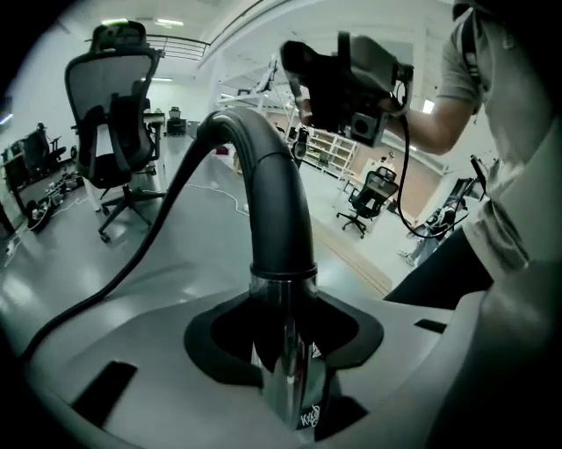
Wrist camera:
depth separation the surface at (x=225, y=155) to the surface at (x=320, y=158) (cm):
288
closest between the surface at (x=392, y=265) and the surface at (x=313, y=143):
surface at (x=392, y=265)
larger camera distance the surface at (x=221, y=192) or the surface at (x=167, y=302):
surface at (x=221, y=192)
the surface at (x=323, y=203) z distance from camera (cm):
305
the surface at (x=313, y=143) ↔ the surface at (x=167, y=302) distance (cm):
789
